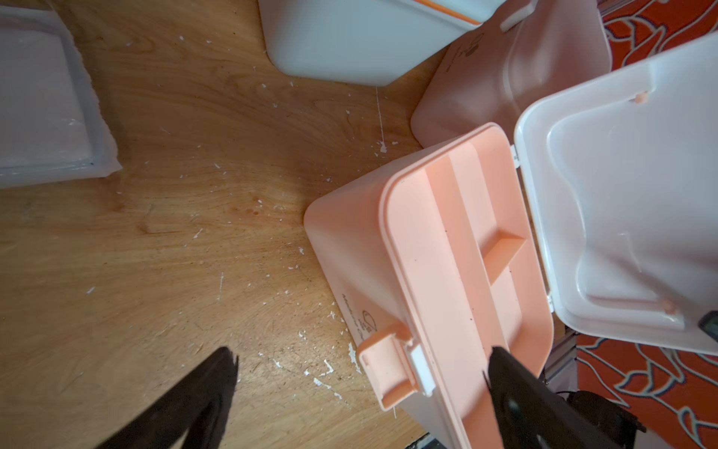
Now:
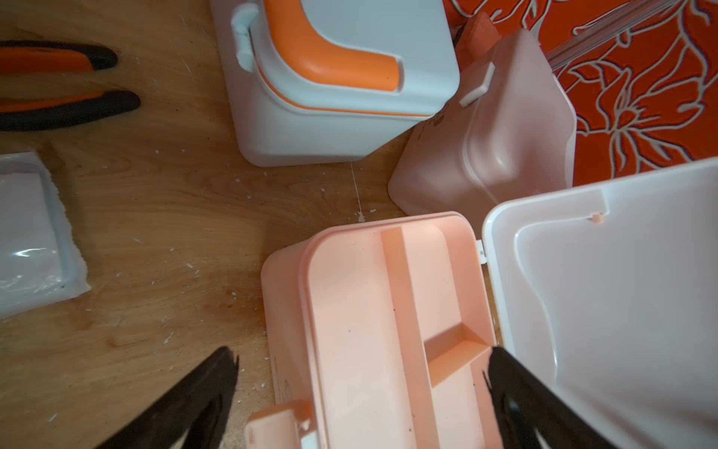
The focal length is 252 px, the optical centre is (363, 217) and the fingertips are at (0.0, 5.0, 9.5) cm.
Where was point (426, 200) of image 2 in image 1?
[459, 124]
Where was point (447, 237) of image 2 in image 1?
[479, 155]
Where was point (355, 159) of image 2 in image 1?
[381, 84]
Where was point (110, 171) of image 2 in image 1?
[133, 50]
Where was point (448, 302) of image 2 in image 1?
[486, 210]
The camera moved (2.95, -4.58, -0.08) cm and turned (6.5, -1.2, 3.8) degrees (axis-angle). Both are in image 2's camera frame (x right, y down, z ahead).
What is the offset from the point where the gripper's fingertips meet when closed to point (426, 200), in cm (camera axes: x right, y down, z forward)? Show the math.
Same point in image 1: (459, 124)
Lens distortion: small, but non-square pixels can throw off triangulation
Estimated depth ~ 29.7 cm
Right of the camera ~ 7.5 cm
Down from the camera ~ -1.8 cm
Offset = (right, down, depth) - fingertips = (7.5, -1.8, 29.7) - (0.0, 5.0, 9.5) = (7.5, -6.8, 20.2) cm
Between the fingers? no
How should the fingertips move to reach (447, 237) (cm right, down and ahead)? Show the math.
Same point in image 1: (479, 155)
Lens distortion: small, but non-square pixels can throw off triangulation
Estimated depth ~ 22.3 cm
Right of the camera = (x - centre x) * depth / focal length = (447 - 363) * 22.3 / 252 = 7.4 cm
Down from the camera = (y - centre y) * depth / focal length = (237 - 217) * 22.3 / 252 = 1.8 cm
Offset = (right, down, depth) - fingertips = (7.4, 1.8, 22.3) - (0.0, 5.0, 9.5) = (7.4, -3.2, 12.8) cm
Between the fingers? no
